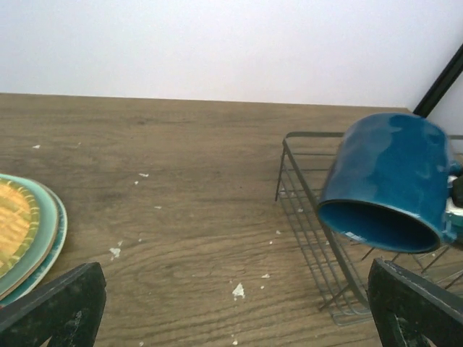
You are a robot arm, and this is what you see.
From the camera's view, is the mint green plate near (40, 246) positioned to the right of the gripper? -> No.
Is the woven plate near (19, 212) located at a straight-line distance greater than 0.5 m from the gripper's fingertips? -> No.
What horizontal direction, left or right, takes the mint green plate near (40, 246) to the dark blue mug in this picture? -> Right.
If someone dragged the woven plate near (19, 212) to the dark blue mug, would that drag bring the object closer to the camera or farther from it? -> Closer.
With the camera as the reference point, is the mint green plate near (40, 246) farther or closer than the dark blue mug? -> Farther.
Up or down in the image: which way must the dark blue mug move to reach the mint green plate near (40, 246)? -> Down.
